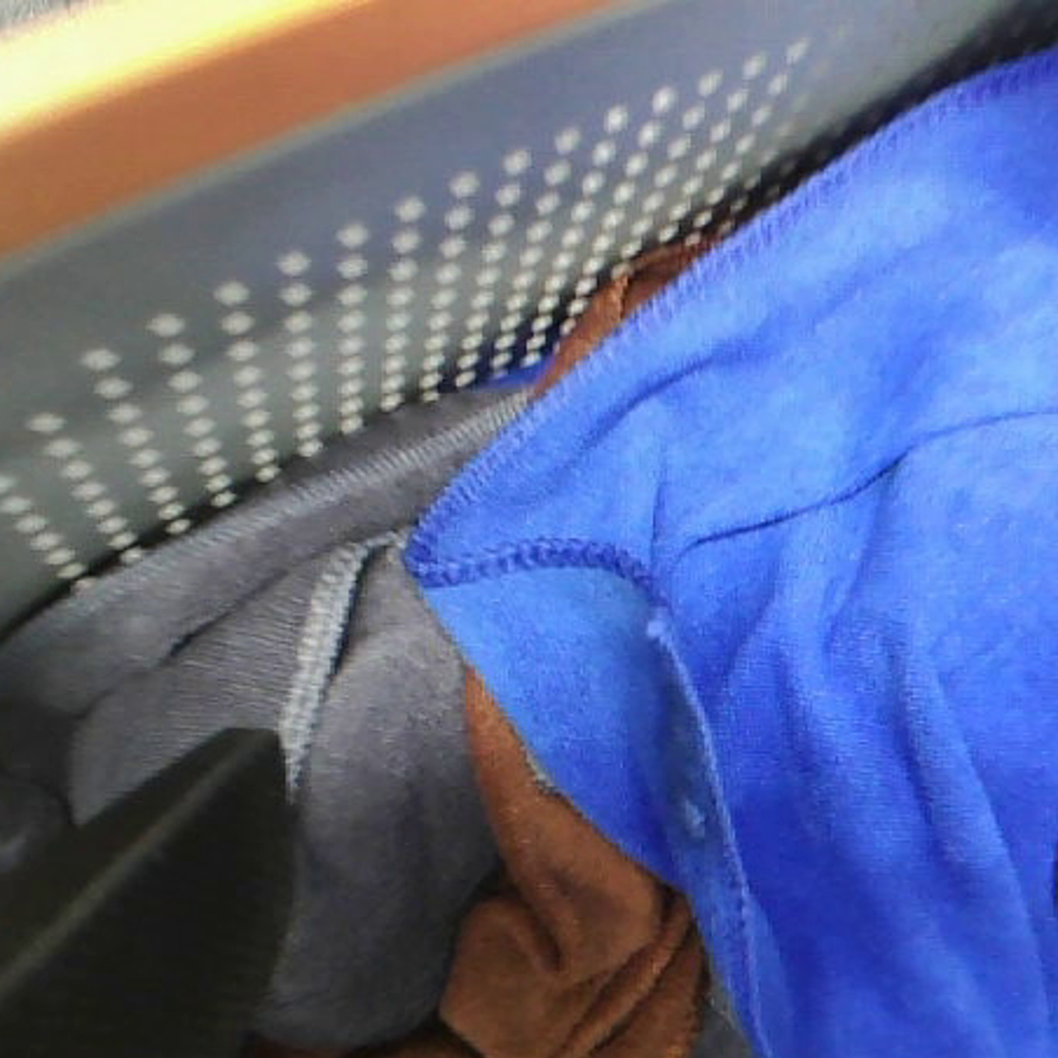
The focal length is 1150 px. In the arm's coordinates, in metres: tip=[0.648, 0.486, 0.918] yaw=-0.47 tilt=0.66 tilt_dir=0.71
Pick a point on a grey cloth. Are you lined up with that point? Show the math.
Grey cloth: at (244, 679)
Where the gripper would land if it went straight down: (492, 799)
Offset right in the picture: about -0.050 m
Offset up in the picture: about 0.023 m
Picture right, in the arm's axes = (cos(yaw), sin(yaw)) = (cos(-0.47), sin(-0.47)) = (0.892, -0.453)
Picture up, in the arm's axes = (-sin(yaw), cos(yaw)) = (0.453, 0.892)
Move = offset right * picture right + offset up * picture up = -0.050 * (0.892, -0.453) + 0.023 * (0.453, 0.892) = (-0.034, 0.043) m
Goal = tip + move = (0.648, 0.486) + (-0.034, 0.043) = (0.614, 0.529) m
Length of the move = sqrt((-0.034)^2 + 0.043^2) = 0.055 m
Lined up (within 0.02 m)? 0.055 >= 0.02, so no
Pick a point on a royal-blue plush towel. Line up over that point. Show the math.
Royal-blue plush towel: at (1014, 539)
Where the gripper would land if it went straight down: (492, 799)
Offset right in the picture: about 0.102 m
Offset up in the picture: about 0.055 m
Picture right, in the arm's axes = (cos(yaw), sin(yaw)) = (cos(-0.47), sin(-0.47)) = (0.892, -0.453)
Picture up, in the arm's axes = (-sin(yaw), cos(yaw)) = (0.453, 0.892)
Move = offset right * picture right + offset up * picture up = 0.102 * (0.892, -0.453) + 0.055 * (0.453, 0.892) = (0.116, 0.003) m
Goal = tip + move = (0.648, 0.486) + (0.116, 0.003) = (0.764, 0.489) m
Length of the move = sqrt(0.116^2 + 0.003^2) = 0.116 m
Lined up already (within 0.02 m)? 0.116 >= 0.02, so no
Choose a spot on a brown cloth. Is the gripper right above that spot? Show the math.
Brown cloth: at (572, 986)
Where the gripper would land if it went straight down: (492, 799)
Offset right in the picture: about 0.020 m
Offset up in the picture: about -0.037 m
Picture right, in the arm's axes = (cos(yaw), sin(yaw)) = (cos(-0.47), sin(-0.47)) = (0.892, -0.453)
Picture up, in the arm's axes = (-sin(yaw), cos(yaw)) = (0.453, 0.892)
Move = offset right * picture right + offset up * picture up = 0.020 * (0.892, -0.453) + (-0.037) * (0.453, 0.892) = (0.001, -0.042) m
Goal = tip + move = (0.648, 0.486) + (0.001, -0.042) = (0.649, 0.444) m
Length of the move = sqrt(0.001^2 + (-0.042)^2) = 0.042 m
Lined up (within 0.02 m)? 0.042 >= 0.02, so no
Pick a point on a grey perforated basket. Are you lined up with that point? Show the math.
Grey perforated basket: at (408, 260)
Where the gripper would land if it went straight down: (492, 799)
Offset right in the picture: about -0.027 m
Offset up in the picture: about 0.092 m
Picture right, in the arm's axes = (cos(yaw), sin(yaw)) = (cos(-0.47), sin(-0.47)) = (0.892, -0.453)
Picture up, in the arm's axes = (-sin(yaw), cos(yaw)) = (0.453, 0.892)
Move = offset right * picture right + offset up * picture up = -0.027 * (0.892, -0.453) + 0.092 * (0.453, 0.892) = (0.018, 0.094) m
Goal = tip + move = (0.648, 0.486) + (0.018, 0.094) = (0.666, 0.580) m
Length of the move = sqrt(0.018^2 + 0.094^2) = 0.096 m
Lined up (within 0.02 m)? 0.096 >= 0.02, so no
